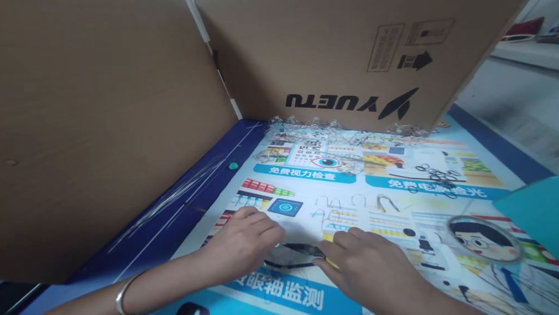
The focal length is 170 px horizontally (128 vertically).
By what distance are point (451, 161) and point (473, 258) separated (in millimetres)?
276

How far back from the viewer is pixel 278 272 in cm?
25.7

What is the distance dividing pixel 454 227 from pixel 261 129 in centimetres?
58.6

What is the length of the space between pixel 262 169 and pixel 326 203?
0.188m

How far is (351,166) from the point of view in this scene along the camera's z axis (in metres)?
0.428

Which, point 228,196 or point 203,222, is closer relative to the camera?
point 203,222

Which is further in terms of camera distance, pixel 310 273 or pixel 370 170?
pixel 370 170

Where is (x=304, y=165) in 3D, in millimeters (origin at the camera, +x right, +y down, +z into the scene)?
(65, 26, 454)

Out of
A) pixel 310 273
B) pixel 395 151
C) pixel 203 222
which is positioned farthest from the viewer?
pixel 395 151

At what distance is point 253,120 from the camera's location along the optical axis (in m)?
0.732

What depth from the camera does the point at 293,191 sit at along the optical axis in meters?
0.383

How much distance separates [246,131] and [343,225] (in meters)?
0.508

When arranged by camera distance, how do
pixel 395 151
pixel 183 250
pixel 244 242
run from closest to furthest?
pixel 244 242, pixel 183 250, pixel 395 151

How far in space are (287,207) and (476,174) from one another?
41.8cm

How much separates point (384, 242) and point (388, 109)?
45.5cm

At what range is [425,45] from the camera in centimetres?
35.3

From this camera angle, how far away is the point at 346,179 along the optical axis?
398mm

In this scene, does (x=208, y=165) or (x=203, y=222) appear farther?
(x=208, y=165)

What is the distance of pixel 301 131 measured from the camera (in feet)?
1.867

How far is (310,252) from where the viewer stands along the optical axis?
24.0 cm

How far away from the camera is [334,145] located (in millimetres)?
515

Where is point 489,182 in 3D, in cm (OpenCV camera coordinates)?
(42.7, 6.8, 35.7)

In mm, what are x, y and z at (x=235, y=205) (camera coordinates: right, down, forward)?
(-93, 133, 368)
